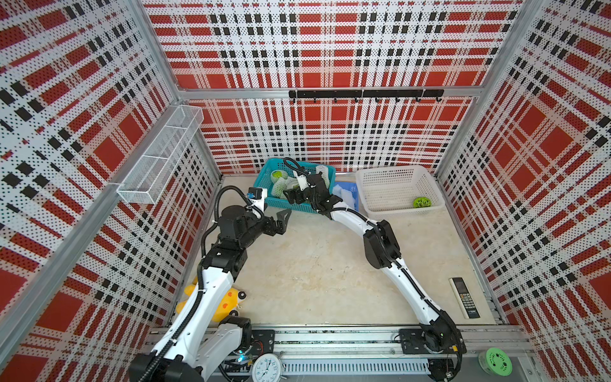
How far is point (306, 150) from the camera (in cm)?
117.7
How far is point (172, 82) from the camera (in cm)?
86.6
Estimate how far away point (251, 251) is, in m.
0.971
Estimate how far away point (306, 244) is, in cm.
98.5
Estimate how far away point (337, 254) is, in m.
0.958
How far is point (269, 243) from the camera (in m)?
0.986
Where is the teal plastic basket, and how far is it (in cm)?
(265, 167), 113.8 cm
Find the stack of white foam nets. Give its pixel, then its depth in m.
(346, 195), 1.099 m
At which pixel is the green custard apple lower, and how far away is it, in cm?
(419, 202), 103.1 cm
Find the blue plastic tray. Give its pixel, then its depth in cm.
(350, 186), 113.5 cm
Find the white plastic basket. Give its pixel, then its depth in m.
(392, 191), 1.150 m
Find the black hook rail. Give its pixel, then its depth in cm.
(296, 94), 89.5 cm
